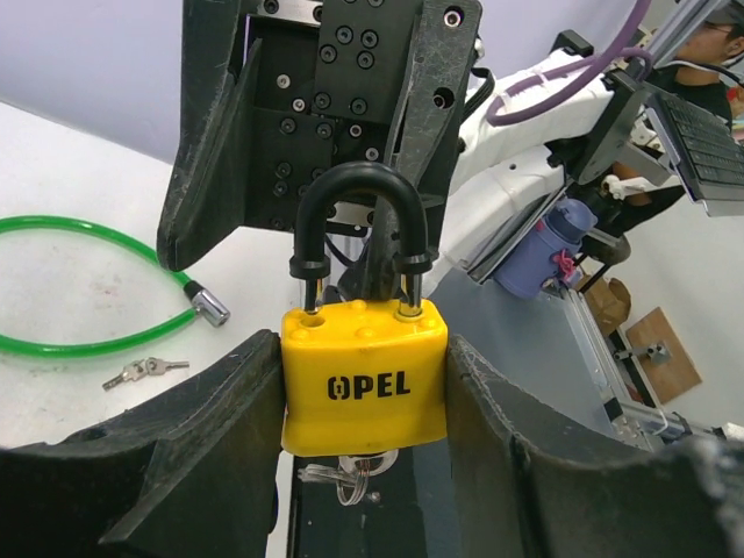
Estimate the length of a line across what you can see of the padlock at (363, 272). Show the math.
Actual size ≈ 7.7 cm
Edges: (362, 162), (366, 453)
Size in the image = sqrt((366 - 362)^2 + (453 - 162)^2) = 291 px
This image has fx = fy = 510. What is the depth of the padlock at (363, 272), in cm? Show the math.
Distance = focal length * actual size / size in the image = 510 * 7.7 / 291 = 13.5 cm
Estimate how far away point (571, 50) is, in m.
0.434
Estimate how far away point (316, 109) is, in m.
0.202
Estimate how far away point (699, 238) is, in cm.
244.1
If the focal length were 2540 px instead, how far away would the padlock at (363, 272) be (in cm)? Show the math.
Distance = focal length * actual size / size in the image = 2540 * 7.7 / 291 = 67.2 cm
